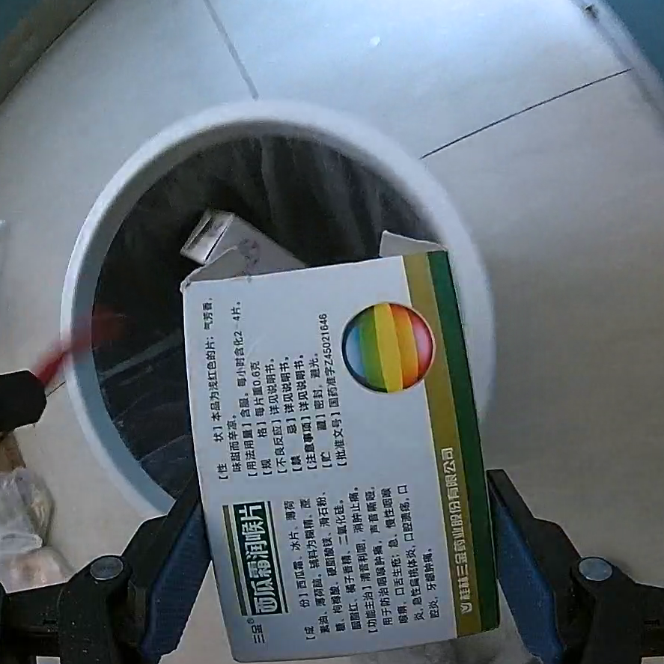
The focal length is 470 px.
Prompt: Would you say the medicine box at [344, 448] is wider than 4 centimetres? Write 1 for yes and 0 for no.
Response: 1

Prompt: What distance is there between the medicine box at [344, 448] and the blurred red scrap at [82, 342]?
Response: around 22.0 centimetres

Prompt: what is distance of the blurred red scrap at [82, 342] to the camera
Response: around 24.4 centimetres

